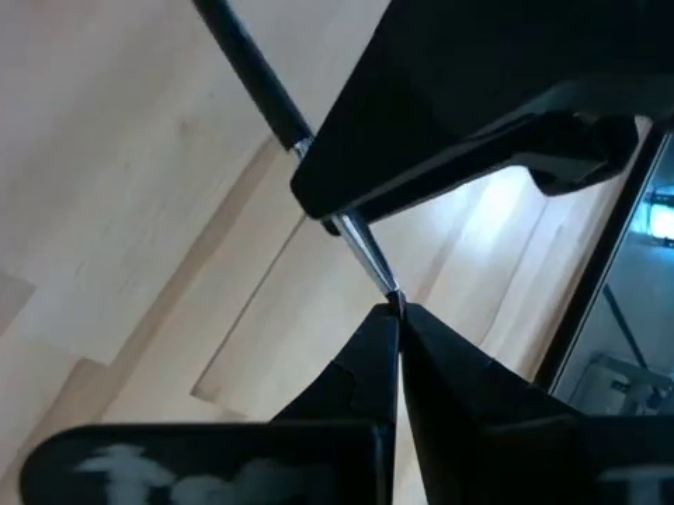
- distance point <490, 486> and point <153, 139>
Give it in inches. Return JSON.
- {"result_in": 7.8}
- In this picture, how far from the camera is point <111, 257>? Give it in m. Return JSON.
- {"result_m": 0.207}
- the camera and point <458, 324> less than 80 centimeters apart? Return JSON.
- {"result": true}
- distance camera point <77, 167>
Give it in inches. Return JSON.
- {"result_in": 7.5}
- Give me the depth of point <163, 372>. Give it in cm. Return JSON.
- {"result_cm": 23.2}
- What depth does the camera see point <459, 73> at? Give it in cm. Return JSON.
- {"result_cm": 8.4}
